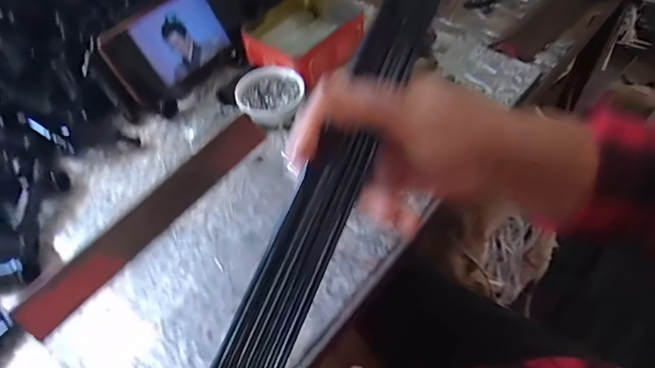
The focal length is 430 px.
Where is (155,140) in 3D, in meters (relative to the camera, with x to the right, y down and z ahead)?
(-0.186, -0.048, 0.466)

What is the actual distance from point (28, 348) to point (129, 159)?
0.196 metres

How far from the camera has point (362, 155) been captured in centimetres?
23.0

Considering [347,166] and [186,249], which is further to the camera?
[186,249]

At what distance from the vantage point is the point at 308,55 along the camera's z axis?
47.2cm

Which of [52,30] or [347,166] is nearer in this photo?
[347,166]

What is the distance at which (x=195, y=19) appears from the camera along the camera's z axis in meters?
0.488

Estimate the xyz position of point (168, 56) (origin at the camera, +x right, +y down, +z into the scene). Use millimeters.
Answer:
(-176, -141, 476)

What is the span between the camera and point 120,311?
0.345 metres

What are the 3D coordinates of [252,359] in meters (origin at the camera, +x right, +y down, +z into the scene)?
(-0.042, 0.097, 0.240)

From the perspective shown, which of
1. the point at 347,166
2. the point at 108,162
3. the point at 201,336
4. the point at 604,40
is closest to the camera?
the point at 347,166

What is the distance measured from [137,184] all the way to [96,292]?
113 millimetres

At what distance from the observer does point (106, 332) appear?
1.101ft

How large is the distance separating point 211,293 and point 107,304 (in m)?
0.085

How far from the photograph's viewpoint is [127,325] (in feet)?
1.108

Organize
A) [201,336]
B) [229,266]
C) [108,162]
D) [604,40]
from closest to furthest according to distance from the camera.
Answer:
[201,336] < [229,266] < [108,162] < [604,40]

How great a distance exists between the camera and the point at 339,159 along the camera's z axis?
0.230m

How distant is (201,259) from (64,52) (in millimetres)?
300

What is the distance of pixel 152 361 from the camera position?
320mm

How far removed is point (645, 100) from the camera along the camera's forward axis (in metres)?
1.360

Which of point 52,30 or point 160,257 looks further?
point 52,30

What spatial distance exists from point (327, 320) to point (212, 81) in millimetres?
327

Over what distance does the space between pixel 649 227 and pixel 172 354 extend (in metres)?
0.346
